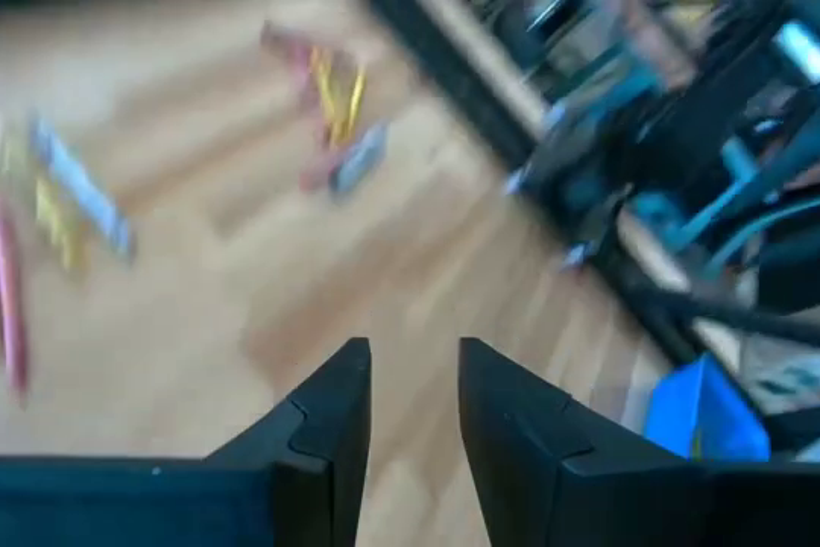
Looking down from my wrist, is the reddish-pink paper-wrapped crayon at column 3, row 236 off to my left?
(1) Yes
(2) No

(1)

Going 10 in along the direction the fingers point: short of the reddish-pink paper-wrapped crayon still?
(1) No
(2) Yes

(1)

